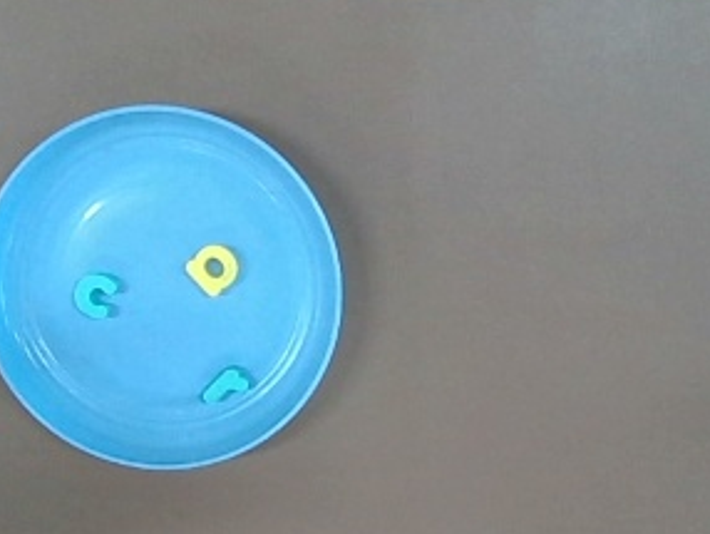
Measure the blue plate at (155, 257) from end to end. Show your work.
Physical size ≈ 19.6 cm
Edge pixels: (29, 157), (288, 417)
Apparent size = √((288 - 29)² + (417 - 157)²) = 367 px
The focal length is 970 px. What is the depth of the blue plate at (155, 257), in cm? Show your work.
Distance = focal length · physical size / apparent size = 970 · 19.6 / 367 = 51.8 cm
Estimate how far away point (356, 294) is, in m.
0.54
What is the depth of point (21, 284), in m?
0.53
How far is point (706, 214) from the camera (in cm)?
52.5
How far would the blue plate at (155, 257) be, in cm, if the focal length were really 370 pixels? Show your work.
Distance = focal length · physical size / apparent size = 370 · 19.6 / 367 = 19.8 cm
